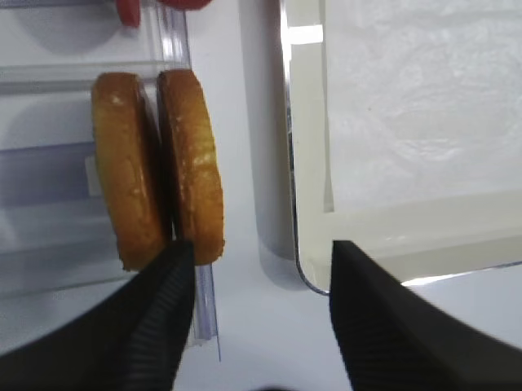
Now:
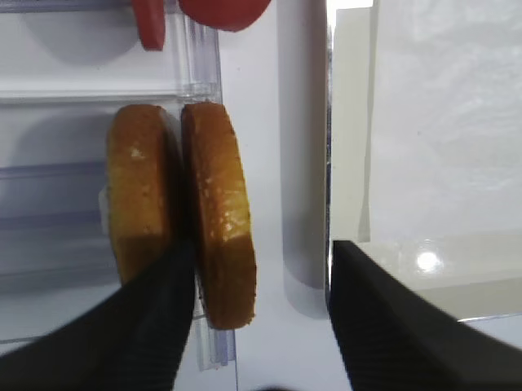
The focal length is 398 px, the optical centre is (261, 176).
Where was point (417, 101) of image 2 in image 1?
[365, 80]
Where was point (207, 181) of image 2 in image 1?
[178, 119]
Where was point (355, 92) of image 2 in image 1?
[311, 73]
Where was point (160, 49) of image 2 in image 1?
[136, 27]
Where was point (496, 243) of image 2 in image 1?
[449, 209]
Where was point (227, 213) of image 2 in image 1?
[196, 143]
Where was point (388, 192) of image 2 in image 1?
[348, 163]
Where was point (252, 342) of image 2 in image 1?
[233, 314]
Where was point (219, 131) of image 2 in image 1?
[187, 83]
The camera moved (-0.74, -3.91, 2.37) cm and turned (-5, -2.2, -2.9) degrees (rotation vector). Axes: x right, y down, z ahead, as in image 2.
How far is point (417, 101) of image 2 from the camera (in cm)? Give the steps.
Match in image 1: (365, 80)
Lens distortion: small
Corrected for the turn = (365, 80) rotated by (5, 2.2, 2.9) degrees = (390, 47)
Shift in y = 47 - 101 = -54 px
Pixels from centre = 47 - 176 = -129 px
Depth = (focal length · move down - pixels from centre · move ahead) / shift = (398 · (-3.91) - (-129) · 2.37) / (-54) = (-1556.18 - (-305.73)) / (-54) = -1250.45 / (-54) = 23.2 cm
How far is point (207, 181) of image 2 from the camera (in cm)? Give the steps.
Match in image 1: (178, 119)
Lens distortion: small
Corrected for the turn = (178, 119) rotated by (5, 2.2, 2.9) degrees = (196, 80)
Shift in y = 80 - 181 = -101 px
Pixels from centre = 80 - 176 = -96 px
Depth = (focal length · move down - pixels from centre · move ahead) / shift = (398 · (-3.91) - (-96) · 2.37) / (-101) = (-1556.18 - (-227.52)) / (-101) = -1328.66 / (-101) = 13.2 cm
